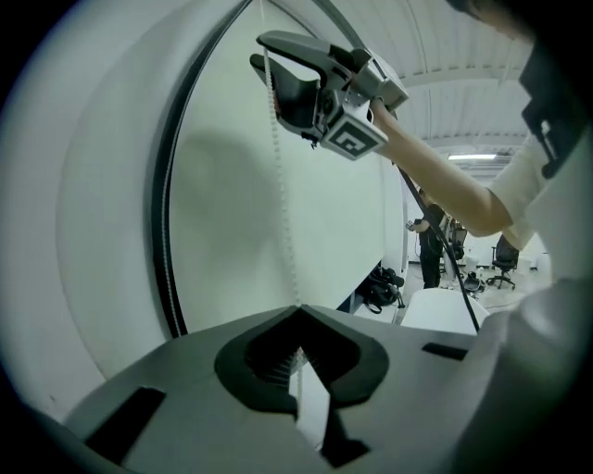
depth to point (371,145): 0.127 meters
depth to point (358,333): 0.063 meters
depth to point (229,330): 0.067 meters
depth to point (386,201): 1.085 meters
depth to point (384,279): 1.044 meters
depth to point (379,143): 0.117 meters
